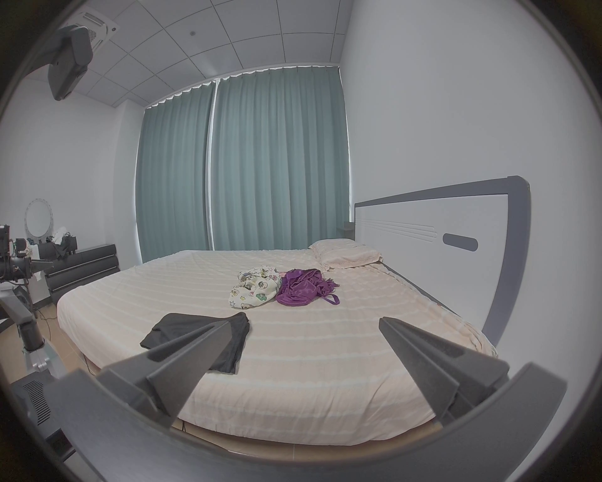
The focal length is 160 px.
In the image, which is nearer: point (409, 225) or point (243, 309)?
point (243, 309)

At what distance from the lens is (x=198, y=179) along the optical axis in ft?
6.200

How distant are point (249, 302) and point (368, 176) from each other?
129.5 centimetres

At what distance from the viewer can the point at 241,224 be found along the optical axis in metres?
1.972

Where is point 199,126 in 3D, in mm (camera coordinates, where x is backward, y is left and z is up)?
(-1757, 1413, 1613)

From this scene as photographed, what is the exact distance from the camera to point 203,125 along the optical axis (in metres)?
1.756

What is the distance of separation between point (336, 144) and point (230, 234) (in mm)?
1743

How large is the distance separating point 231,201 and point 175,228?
99.6cm

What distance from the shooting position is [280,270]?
3.386 ft

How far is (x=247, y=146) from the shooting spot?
1.810m

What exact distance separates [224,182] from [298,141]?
1.056 meters

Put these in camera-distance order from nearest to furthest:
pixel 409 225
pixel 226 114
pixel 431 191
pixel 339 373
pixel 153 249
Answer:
pixel 339 373 < pixel 431 191 < pixel 409 225 < pixel 226 114 < pixel 153 249

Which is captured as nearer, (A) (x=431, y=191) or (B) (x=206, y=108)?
(A) (x=431, y=191)

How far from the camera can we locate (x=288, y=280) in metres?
0.725

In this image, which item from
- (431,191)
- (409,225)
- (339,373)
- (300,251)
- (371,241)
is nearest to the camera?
(339,373)

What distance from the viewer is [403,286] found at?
0.691 metres

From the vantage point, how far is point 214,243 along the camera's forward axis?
6.601 ft

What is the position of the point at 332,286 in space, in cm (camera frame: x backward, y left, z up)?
(-73.6, -14.9, -20.9)

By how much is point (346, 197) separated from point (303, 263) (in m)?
1.152

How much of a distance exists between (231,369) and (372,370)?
1.086 ft

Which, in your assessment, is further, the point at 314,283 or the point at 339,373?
the point at 314,283

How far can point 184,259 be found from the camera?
131.0 centimetres

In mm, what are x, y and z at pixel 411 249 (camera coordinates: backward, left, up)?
(-692, -538, -37)
